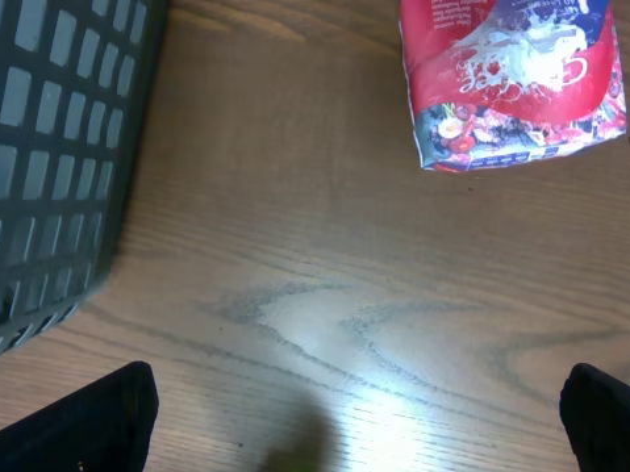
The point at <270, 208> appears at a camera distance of 13.6 in.
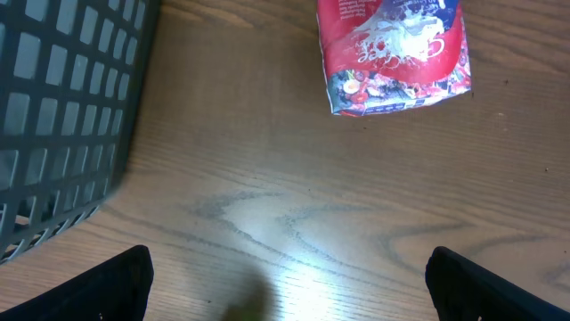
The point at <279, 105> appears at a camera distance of 13.1 in.
